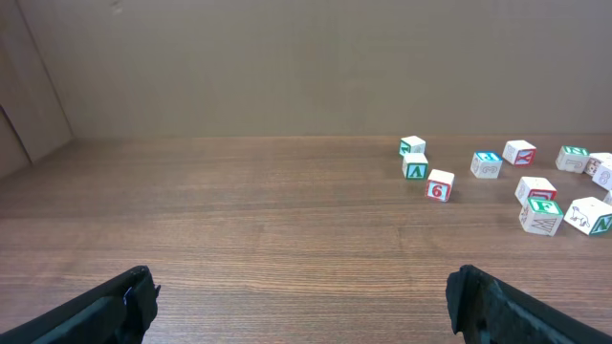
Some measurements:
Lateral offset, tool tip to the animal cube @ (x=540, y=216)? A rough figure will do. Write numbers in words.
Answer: Right: two hundred sixty-two millimetres
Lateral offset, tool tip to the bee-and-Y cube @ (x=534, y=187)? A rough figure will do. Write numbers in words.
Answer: Right: two hundred eighty-six millimetres
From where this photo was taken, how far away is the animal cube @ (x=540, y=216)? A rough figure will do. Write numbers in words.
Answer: Three hundred forty-five millimetres
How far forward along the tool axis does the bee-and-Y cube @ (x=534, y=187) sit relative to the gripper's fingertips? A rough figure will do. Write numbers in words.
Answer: Two hundred seventy millimetres
